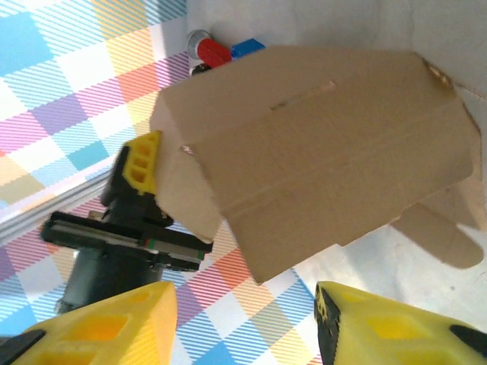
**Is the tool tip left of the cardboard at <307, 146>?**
yep

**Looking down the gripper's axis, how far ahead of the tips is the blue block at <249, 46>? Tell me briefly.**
The blue block at <249, 46>: 40.5 cm.

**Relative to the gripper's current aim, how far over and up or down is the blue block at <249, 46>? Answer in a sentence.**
Shift 1.0 cm right and 6.1 cm up.

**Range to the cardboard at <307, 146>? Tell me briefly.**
Approximately 15.9 cm.

